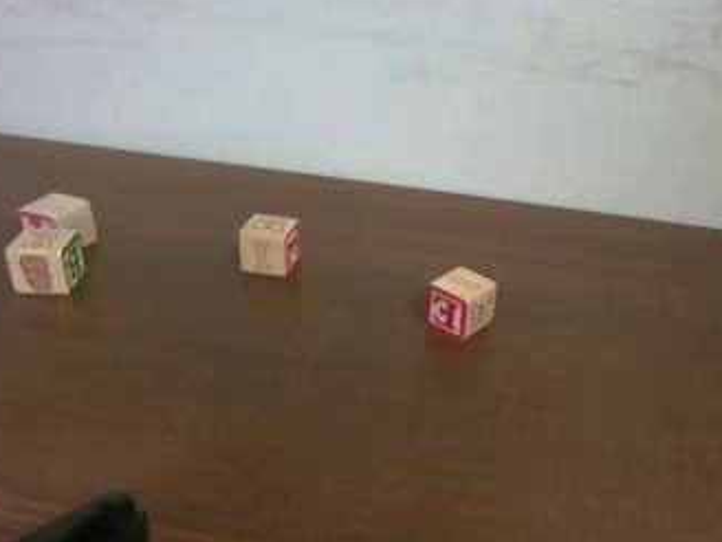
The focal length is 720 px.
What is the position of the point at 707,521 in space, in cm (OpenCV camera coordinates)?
(16.0, 11.6, 30.7)

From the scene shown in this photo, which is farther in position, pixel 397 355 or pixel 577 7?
pixel 577 7

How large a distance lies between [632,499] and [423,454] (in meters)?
0.102

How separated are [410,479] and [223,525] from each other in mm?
83

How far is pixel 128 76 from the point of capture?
2.148 feet

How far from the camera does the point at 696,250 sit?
0.551 meters

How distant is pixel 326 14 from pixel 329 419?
0.354m

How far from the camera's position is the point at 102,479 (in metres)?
0.339

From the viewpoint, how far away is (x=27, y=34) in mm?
658

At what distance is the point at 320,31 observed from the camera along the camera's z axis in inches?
23.42

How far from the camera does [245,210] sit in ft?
1.919

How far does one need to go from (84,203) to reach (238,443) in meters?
0.237

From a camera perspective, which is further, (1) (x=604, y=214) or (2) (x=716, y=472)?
(1) (x=604, y=214)

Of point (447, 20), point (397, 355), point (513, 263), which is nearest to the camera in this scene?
point (397, 355)

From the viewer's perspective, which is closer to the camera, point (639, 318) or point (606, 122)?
point (639, 318)

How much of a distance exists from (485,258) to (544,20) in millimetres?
196

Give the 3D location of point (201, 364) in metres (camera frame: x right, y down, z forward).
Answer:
(-0.085, 0.051, 0.413)

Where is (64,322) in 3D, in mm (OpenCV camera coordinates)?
(-166, 30, 446)

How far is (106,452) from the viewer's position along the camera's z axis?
354 millimetres

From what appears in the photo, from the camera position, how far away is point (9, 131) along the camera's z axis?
0.709 metres

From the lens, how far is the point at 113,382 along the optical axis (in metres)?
0.399

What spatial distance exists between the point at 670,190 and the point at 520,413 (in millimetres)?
312

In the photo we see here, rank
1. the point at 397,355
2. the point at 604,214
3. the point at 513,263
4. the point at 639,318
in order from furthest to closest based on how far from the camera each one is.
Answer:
the point at 604,214
the point at 513,263
the point at 639,318
the point at 397,355
